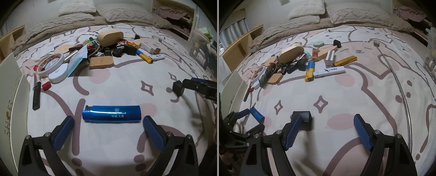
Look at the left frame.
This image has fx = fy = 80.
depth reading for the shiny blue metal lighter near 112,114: 105 mm
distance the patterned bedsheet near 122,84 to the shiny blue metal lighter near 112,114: 64 mm
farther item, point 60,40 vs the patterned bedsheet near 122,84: point 60,40
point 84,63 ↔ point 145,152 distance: 214 mm
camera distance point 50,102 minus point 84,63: -62 mm
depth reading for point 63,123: 85 mm
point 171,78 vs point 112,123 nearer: point 112,123
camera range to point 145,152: 80 mm
